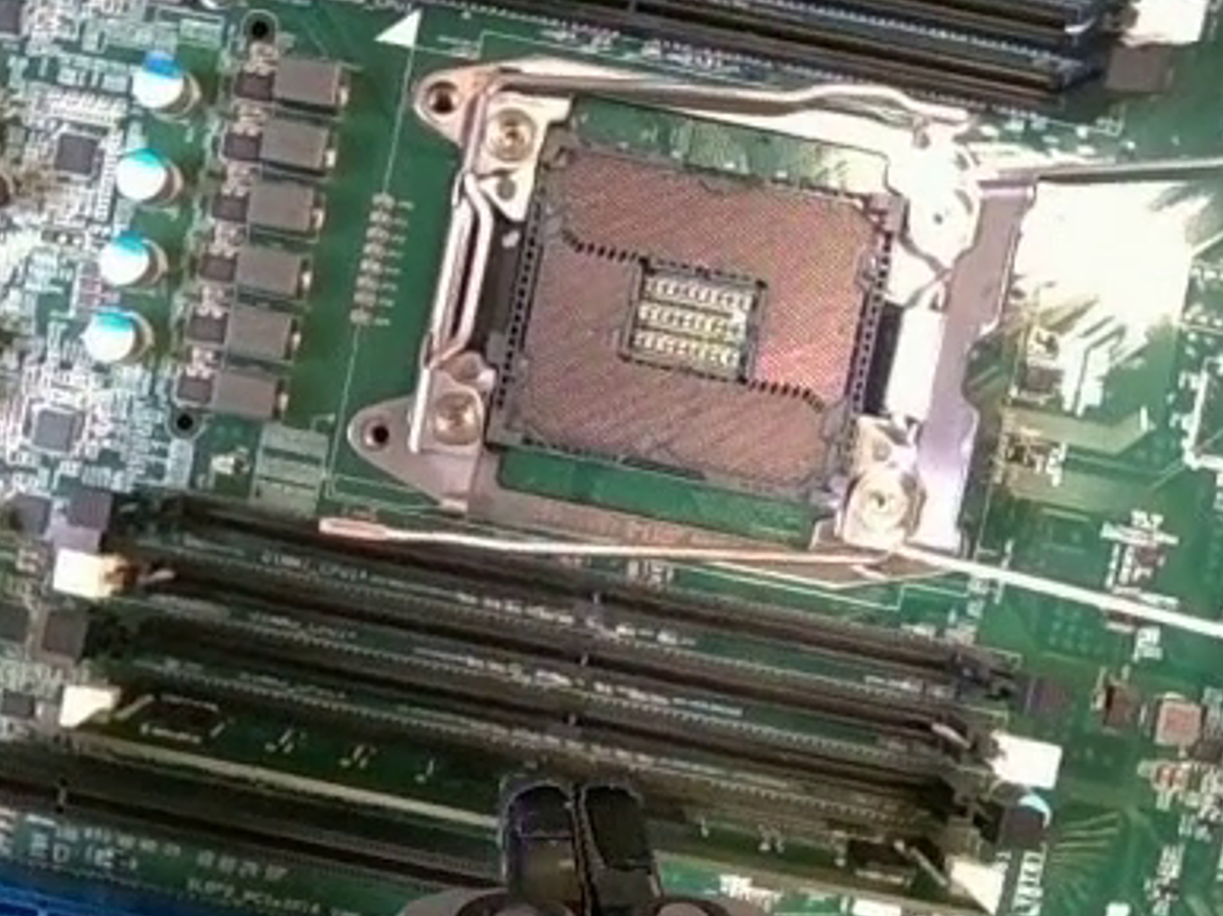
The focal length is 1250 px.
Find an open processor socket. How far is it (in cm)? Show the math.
Position in the image: (693, 301)
Edges: (867, 565), (933, 106)
Apparent size = √((933 − 867)² + (565 − 106)²) = 464 px
Physical size ≈ 7.4 cm
Distance from the camera = focal length × physical size ÷ apparent size = 1250 × 7.4 ÷ 464 = 19.9 cm
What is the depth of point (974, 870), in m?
0.197
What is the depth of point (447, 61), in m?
0.204
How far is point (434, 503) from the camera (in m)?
0.204
